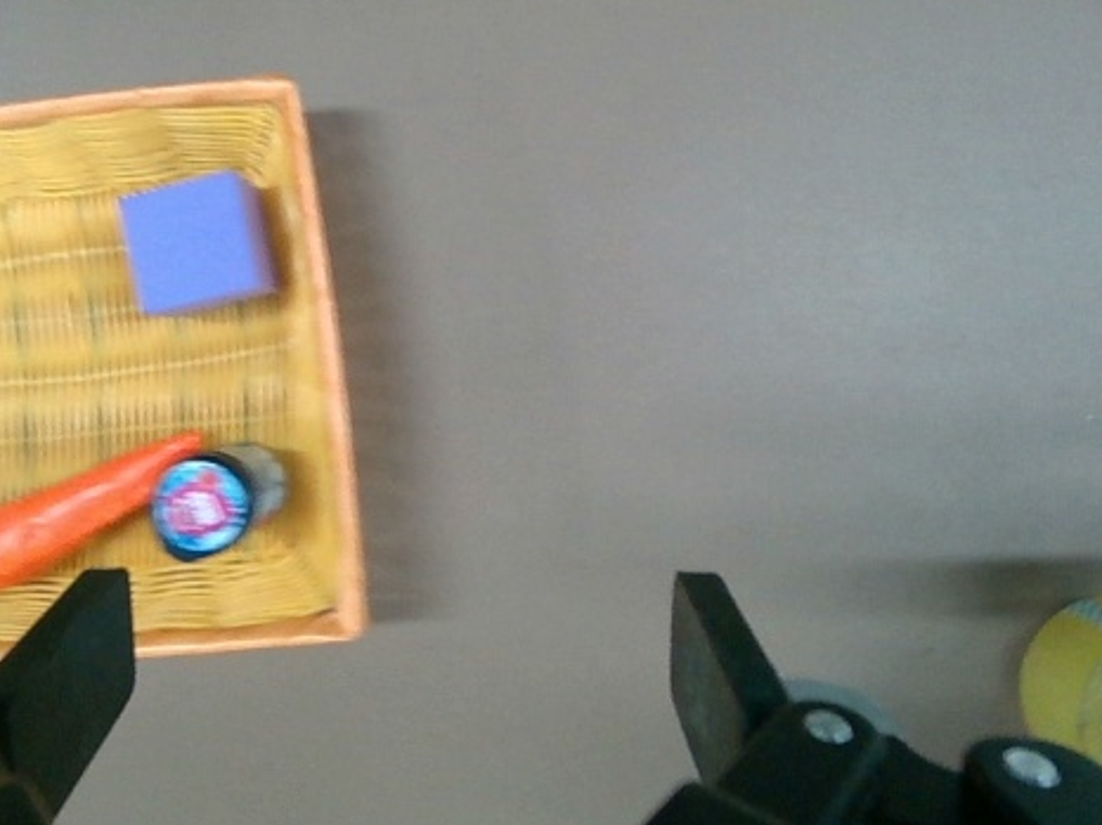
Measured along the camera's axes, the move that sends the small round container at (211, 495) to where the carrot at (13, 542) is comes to 117 mm to the left, 36 mm down and 48 mm forward.
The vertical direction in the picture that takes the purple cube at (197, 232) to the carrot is down.
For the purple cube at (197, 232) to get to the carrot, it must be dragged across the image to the left.
